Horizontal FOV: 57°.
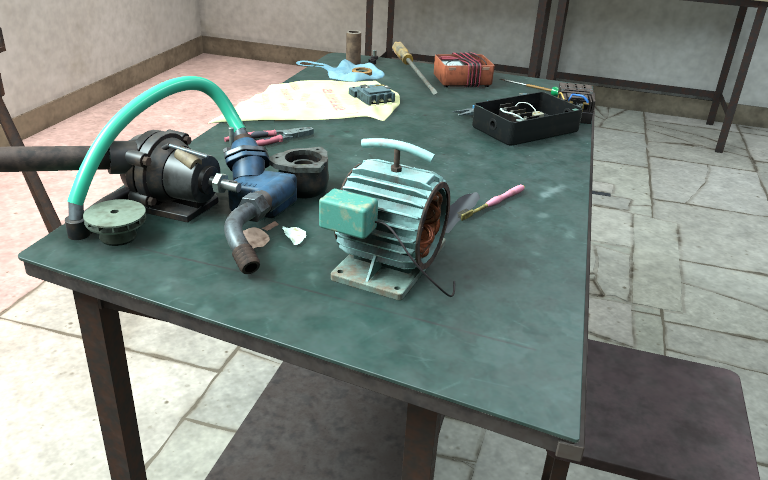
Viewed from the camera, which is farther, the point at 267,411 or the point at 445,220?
the point at 267,411

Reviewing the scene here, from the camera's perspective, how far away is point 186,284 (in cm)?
93.3

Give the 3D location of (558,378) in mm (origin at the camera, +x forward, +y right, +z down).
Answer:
(804, 199, 158)

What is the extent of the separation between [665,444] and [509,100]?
0.77 m

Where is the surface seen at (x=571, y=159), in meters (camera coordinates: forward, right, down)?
(1.372, 0.365, -0.157)

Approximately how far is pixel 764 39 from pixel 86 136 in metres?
3.70

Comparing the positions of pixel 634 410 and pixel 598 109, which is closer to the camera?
pixel 634 410

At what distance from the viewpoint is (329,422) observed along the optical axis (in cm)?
160.7

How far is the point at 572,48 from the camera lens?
4265mm

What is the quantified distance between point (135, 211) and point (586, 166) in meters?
0.82

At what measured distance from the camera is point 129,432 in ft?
3.75

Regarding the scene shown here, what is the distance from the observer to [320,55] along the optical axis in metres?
4.73

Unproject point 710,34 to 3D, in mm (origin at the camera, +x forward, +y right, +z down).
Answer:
(4016, 1861, -1171)

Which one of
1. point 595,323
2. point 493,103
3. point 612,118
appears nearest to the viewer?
point 493,103

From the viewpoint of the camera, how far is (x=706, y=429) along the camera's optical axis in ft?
3.79

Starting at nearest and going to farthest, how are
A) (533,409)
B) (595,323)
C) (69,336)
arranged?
1. (533,409)
2. (69,336)
3. (595,323)

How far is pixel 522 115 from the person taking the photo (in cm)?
145.8

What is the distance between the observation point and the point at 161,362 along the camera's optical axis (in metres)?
2.08

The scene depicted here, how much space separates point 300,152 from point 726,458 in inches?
33.11

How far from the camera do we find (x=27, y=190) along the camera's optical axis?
3003mm

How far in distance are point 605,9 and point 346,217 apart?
3739mm

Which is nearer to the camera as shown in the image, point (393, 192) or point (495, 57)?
point (393, 192)

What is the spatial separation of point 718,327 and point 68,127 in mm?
3160
